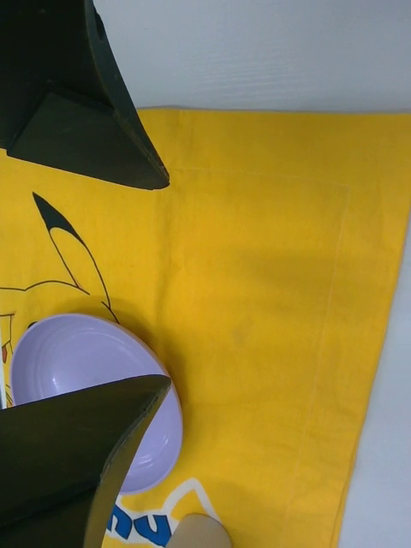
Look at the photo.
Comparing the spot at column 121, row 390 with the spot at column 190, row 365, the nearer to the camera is the spot at column 121, row 390.
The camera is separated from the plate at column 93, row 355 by 339 millimetres.
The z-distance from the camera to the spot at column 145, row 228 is 295 millimetres.
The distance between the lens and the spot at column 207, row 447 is 325 millimetres.
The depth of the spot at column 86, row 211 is 309 millimetres.
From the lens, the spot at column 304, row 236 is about 254 millimetres away.
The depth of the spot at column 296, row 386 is 282 millimetres.
